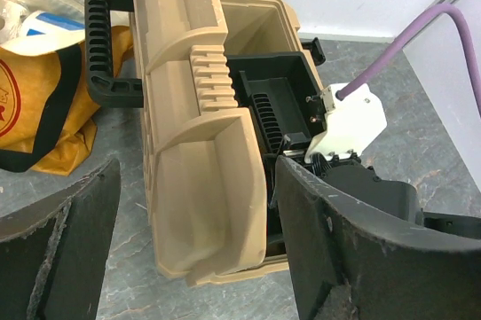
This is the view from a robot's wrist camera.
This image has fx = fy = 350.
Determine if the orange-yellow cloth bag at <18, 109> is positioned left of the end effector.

yes

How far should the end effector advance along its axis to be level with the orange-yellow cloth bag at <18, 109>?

9.1 inches

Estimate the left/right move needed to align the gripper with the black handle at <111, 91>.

left 3.0 inches

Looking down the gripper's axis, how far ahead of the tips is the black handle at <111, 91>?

5.2 inches

